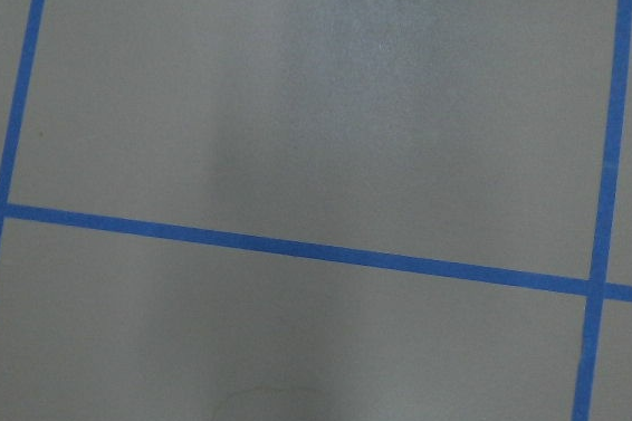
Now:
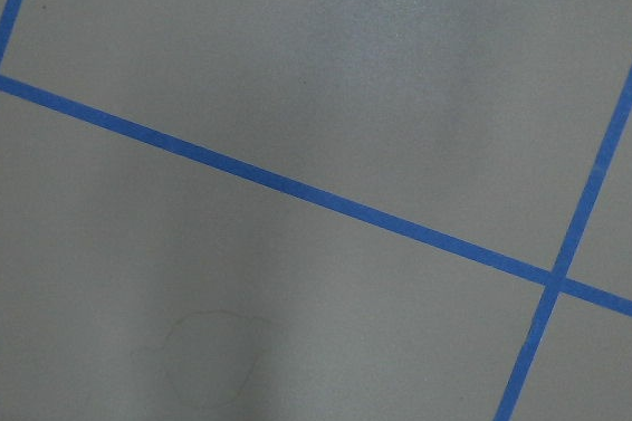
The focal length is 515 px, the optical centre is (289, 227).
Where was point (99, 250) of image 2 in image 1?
[91, 279]
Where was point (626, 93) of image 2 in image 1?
[621, 87]
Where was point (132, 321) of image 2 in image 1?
[127, 350]
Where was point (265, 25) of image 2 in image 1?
[246, 43]
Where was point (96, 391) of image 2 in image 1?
out of view
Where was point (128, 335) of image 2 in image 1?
[124, 365]
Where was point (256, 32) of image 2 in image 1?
[238, 51]
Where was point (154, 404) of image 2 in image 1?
out of view
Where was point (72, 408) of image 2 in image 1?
out of view
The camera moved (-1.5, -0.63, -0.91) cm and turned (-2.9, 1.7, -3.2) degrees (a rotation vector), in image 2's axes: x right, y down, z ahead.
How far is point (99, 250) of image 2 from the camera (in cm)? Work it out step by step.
Match in image 1: (91, 279)
Lens distortion: small
Corrected for the turn = (91, 279) rotated by (2.9, -1.7, 3.2) degrees = (72, 242)
Parallax in x = 72 - 99 = -27 px
Pixels from centre = 72 - 289 = -217 px
Depth = (focal length × move right - pixels from centre × move ahead) / parallax = (515 × (-1.5) - (-217) × (-0.91)) / (-27) = (-772.5 - 197.47) / (-27) = -969.97 / (-27) = 35.9 cm
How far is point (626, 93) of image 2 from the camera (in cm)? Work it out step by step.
Match in image 1: (621, 87)
Lens distortion: small
Corrected for the turn = (621, 87) rotated by (2.9, -1.7, 3.2) degrees = (612, 80)
Parallax in x = 612 - 626 = -14 px
Pixels from centre = 612 - 289 = 323 px
Depth = (focal length × move right - pixels from centre × move ahead) / parallax = (515 × (-1.5) - 323 × (-0.91)) / (-14) = (-772.5 - (-293.93)) / (-14) = -478.57 / (-14) = 34.2 cm
